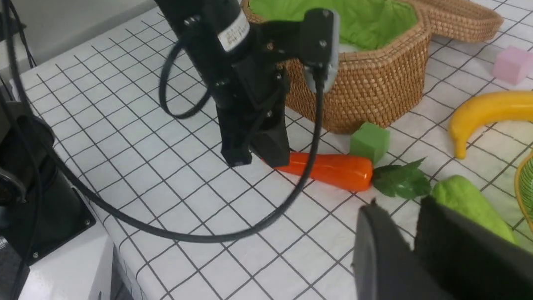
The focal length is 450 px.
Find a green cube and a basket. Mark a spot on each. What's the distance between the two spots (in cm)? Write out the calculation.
Green cube: pixel (370, 137), depth ≈ 55.9 cm
Basket: pixel (463, 21), depth ≈ 61.8 cm
Gap in the image plane ≈ 21.5 cm
Depth gap = 61.8 - 55.9 = 5.9 cm
Distance = √(gap in the image plane² + depth gap²) = √(21.5² + 5.9²) = 22.3 cm
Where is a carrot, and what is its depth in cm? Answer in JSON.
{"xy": [342, 170], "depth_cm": 53.5}
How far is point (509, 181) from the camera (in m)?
0.520
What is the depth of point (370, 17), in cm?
66.6
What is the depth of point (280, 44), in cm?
38.7
